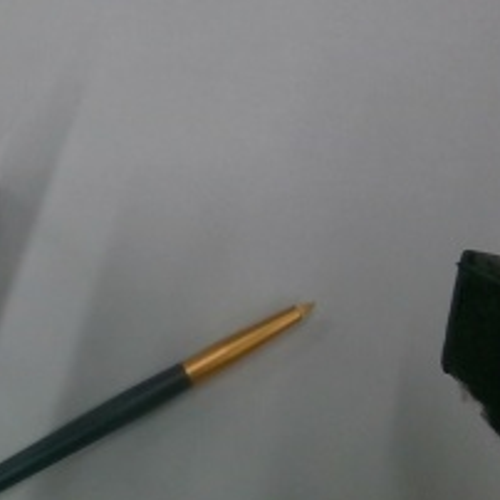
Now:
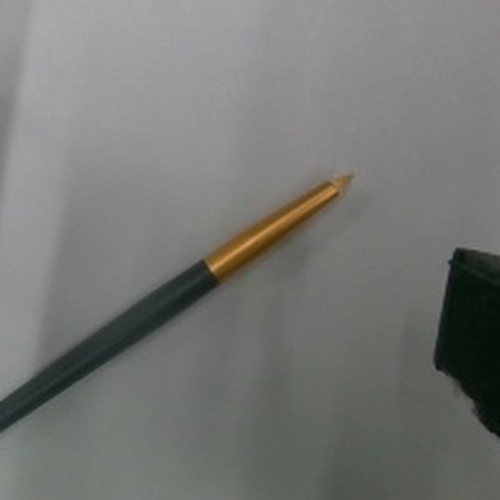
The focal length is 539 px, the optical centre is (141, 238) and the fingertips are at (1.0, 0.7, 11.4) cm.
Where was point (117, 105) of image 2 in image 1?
[123, 223]
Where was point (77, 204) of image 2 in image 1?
[77, 303]
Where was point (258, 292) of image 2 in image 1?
[231, 396]
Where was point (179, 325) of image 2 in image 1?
[154, 421]
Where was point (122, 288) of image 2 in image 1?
[106, 381]
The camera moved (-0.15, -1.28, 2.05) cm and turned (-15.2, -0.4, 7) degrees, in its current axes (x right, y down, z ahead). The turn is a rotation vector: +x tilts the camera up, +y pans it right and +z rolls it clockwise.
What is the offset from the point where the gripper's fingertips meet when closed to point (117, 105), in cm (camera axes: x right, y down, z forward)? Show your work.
In image 1: (123, 223)
Lens distortion: small
Without the rotation = (123, 223) rotated by (15.2, 0.4, -7) degrees = (115, 78)
Disparity in y = 78 − 105 = -27 px
Pixels from centre = 78 − 238 = -160 px
Depth = (focal length × move down − pixels from centre × move ahead) ÷ disparity = (539 × (-1.28) − (-160) × 2.05) ÷ (-27) = (-689.92 − (-328)) ÷ (-27) = -361.92 ÷ (-27) = 13.4 cm
Right of the camera = (x − centre x) × depth ÷ focal length = (117 − 141) × 13.4 ÷ 539 = -0.6 cm
Down from the camera = (y − centre y) × depth ÷ focal length = (105 − 238) × 13.4 ÷ 539 = -3.3 cm
Offset = (right, down, depth) − fingertips = (-0.6, -3.3, 13.4) − (1.0, 0.7, 11.4) = (-1.6, -4.0, 2.0) cm
If I closed now, would that point be between the fingertips? no
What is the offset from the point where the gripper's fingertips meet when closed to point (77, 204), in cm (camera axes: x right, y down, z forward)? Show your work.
In image 1: (77, 303)
Lens distortion: small
Without the rotation = (77, 303) rotated by (15.2, 0.4, -7) degrees = (80, 167)
Disparity in y = 167 − 204 = -37 px
Pixels from centre = 167 − 238 = -71 px
Depth = (focal length × move down − pixels from centre × move ahead) ÷ disparity = (539 × (-1.28) − (-71) × 2.05) ÷ (-37) = (-689.92 − (-145.55)) ÷ (-37) = -544.37 ÷ (-37) = 14.7 cm
Right of the camera = (x − centre x) × depth ÷ focal length = (77 − 141) × 14.7 ÷ 539 = -1.7 cm
Down from the camera = (y − centre y) × depth ÷ focal length = (204 − 238) × 14.7 ÷ 539 = -0.9 cm
Offset = (right, down, depth) − fingertips = (-1.7, -0.9, 14.7) − (1.0, 0.7, 11.4) = (-2.7, -1.6, 3.3) cm
If I closed now, would that point be between the fingertips? no
